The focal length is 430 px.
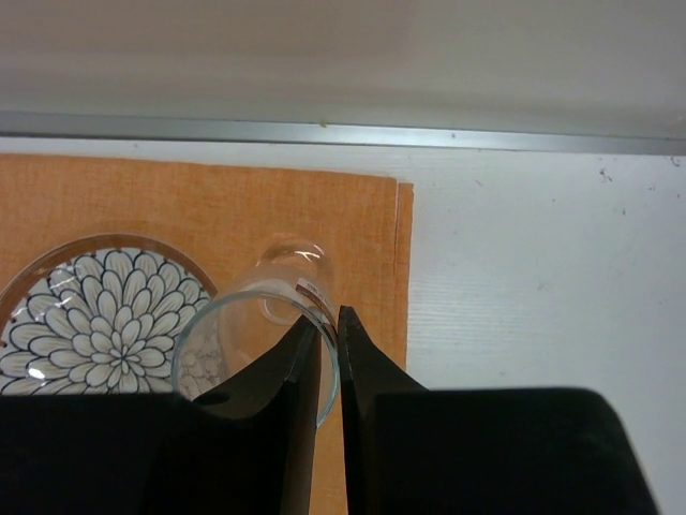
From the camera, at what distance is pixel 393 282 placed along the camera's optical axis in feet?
1.225

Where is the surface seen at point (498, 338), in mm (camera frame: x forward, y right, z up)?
(395, 144, -73)

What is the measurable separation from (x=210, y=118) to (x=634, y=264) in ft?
1.459

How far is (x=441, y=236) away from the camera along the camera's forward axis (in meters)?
0.410

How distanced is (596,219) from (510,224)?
9.1 centimetres

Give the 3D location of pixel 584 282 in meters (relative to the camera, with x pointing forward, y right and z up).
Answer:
(0.410, 0.234, -0.022)

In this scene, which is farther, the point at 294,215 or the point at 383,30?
the point at 294,215

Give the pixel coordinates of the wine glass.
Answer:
[257, 327]

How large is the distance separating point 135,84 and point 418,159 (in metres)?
0.275

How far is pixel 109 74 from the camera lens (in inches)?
14.76

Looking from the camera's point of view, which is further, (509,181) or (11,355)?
(509,181)

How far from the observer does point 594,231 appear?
421 mm

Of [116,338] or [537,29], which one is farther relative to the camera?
[116,338]

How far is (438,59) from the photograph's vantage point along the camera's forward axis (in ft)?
1.112

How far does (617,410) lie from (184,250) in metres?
0.425

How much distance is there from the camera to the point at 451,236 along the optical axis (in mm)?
410

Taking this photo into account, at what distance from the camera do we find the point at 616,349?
400 millimetres

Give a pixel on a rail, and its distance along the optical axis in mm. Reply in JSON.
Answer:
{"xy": [343, 133], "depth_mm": 425}

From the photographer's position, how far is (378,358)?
97 millimetres
